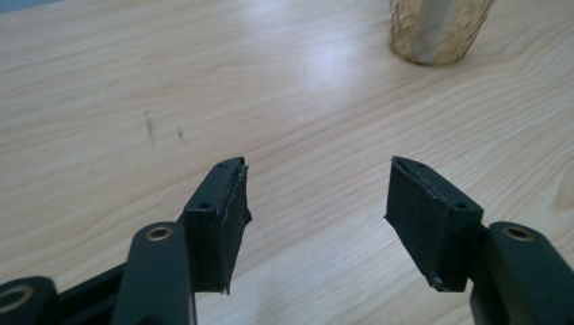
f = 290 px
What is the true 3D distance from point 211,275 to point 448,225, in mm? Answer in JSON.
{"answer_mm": 60}
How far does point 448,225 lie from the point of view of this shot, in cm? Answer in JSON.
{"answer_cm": 7.1}
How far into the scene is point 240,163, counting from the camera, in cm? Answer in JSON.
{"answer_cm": 10.0}
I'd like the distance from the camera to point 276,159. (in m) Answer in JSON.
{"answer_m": 0.204}
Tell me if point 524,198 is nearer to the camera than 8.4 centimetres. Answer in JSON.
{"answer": false}
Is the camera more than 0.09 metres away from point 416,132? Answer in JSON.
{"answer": true}
